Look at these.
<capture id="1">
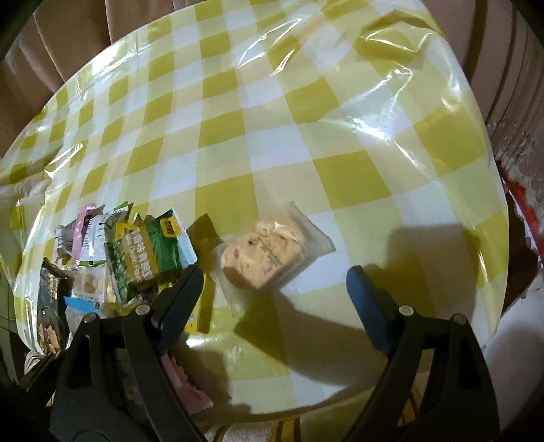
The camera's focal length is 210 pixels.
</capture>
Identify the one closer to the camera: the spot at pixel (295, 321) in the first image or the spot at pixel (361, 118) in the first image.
spot at pixel (295, 321) in the first image
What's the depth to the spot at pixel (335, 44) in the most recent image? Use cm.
17.2
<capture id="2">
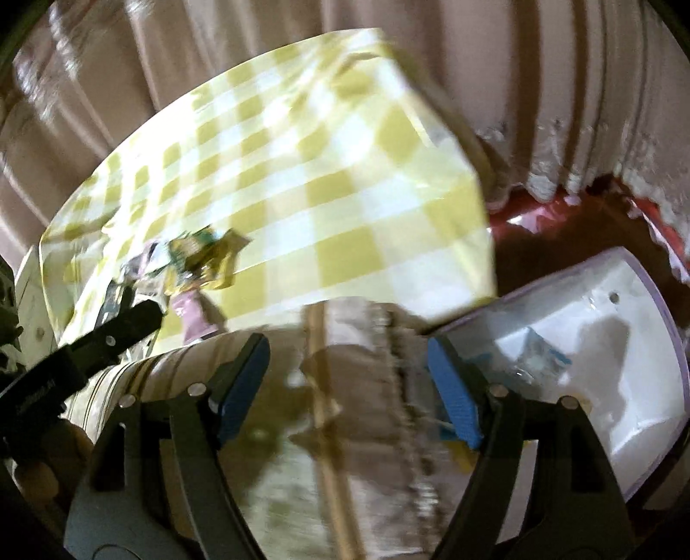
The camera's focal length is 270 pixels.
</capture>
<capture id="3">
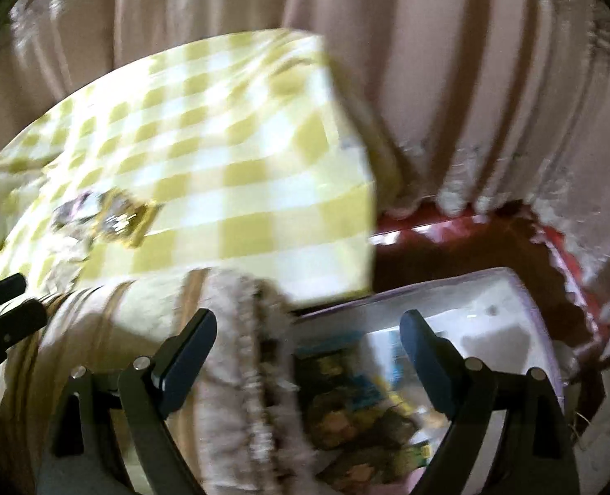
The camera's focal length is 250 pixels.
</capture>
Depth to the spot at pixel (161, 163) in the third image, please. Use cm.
35.2
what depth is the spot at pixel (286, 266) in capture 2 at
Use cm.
25.2
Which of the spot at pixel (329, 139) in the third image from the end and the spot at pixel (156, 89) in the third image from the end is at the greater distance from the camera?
spot at pixel (156, 89) in the third image from the end
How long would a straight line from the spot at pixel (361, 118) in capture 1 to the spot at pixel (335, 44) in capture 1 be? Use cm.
9.9
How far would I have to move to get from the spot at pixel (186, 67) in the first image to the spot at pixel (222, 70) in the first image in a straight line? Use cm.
7.8
